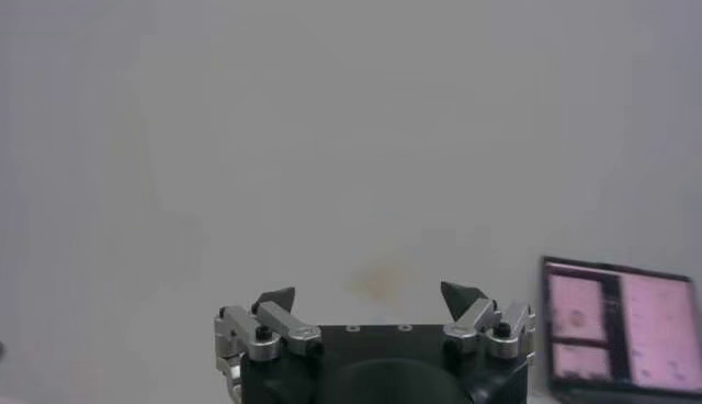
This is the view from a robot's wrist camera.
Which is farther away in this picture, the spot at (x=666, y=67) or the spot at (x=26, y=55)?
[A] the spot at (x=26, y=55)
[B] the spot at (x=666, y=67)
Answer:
B
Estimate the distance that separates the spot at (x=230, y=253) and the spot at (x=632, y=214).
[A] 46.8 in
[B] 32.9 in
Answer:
B
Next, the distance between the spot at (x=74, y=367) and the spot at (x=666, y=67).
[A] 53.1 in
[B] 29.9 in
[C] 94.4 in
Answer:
A
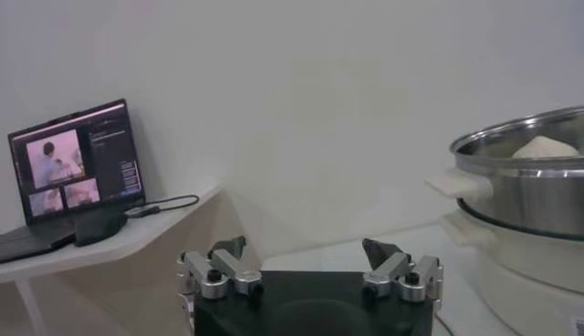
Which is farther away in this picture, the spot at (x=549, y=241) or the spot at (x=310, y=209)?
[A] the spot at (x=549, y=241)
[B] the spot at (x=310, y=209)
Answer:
B
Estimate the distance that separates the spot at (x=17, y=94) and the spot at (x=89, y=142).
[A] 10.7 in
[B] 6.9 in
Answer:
A
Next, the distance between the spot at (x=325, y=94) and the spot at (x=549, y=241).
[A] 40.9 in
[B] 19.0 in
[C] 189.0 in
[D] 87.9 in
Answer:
B
